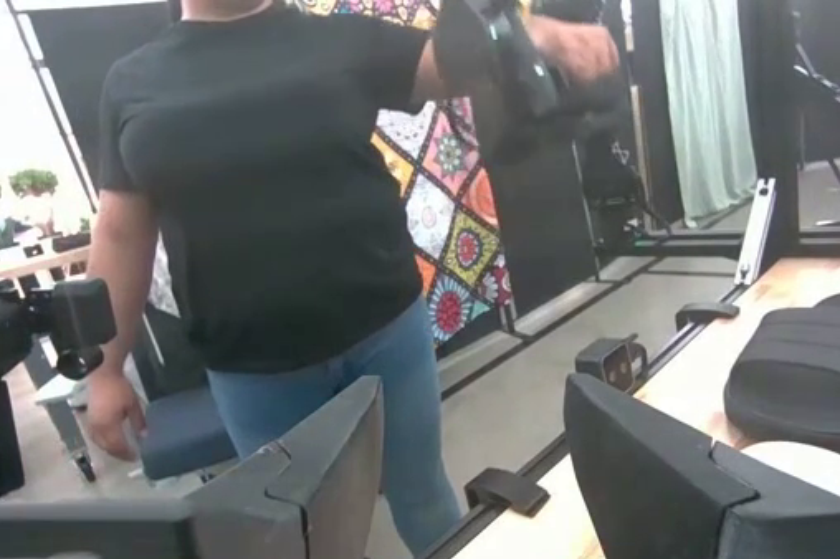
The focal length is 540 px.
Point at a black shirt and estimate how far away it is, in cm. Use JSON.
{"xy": [242, 105], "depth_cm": 62.6}
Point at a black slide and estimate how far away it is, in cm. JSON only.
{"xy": [825, 353], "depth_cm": 37.5}
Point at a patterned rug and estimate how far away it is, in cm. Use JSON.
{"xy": [425, 141], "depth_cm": 249.4}
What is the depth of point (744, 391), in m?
0.40
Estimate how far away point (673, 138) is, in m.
3.47
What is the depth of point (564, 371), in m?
2.40
